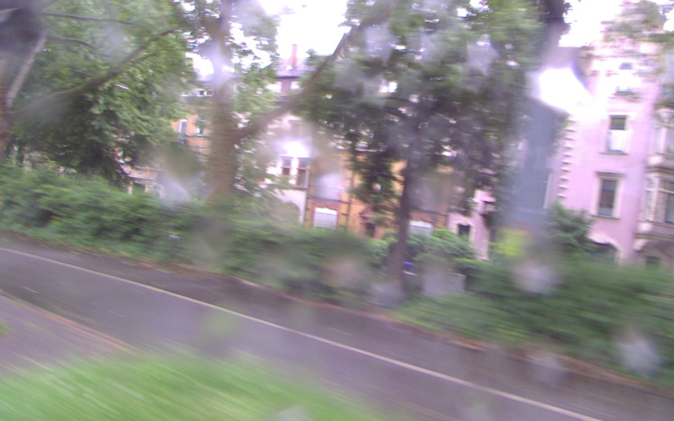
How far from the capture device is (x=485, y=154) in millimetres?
21416

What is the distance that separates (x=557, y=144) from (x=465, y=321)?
260cm

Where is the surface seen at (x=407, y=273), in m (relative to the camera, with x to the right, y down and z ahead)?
(3.50, 2.94, 24.57)

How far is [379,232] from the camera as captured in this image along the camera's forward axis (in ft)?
122

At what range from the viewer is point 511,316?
20.2 feet

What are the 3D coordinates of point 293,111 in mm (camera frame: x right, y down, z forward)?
(-871, -1964, 10857)

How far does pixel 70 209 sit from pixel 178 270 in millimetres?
4567

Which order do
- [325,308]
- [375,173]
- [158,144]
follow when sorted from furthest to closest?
1. [158,144]
2. [375,173]
3. [325,308]

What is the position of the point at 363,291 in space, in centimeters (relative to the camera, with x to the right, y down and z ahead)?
(46, 134, 864)

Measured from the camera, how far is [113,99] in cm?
2754

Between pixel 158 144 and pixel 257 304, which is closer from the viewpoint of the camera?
pixel 257 304

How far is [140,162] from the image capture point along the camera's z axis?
35.1 m

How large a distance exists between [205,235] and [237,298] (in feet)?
8.40

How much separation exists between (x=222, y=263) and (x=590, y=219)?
82.6 feet

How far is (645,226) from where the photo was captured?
26.6 meters

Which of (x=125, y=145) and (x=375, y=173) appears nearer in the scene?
(x=375, y=173)

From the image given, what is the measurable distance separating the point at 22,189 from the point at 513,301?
1328 cm

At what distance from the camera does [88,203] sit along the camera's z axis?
1193 centimetres

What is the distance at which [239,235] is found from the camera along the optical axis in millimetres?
9783

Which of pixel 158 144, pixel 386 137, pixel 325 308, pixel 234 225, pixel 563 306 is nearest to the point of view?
pixel 563 306

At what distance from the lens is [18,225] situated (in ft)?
45.7

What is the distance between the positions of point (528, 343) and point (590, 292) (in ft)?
3.14

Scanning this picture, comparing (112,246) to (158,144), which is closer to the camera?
(112,246)
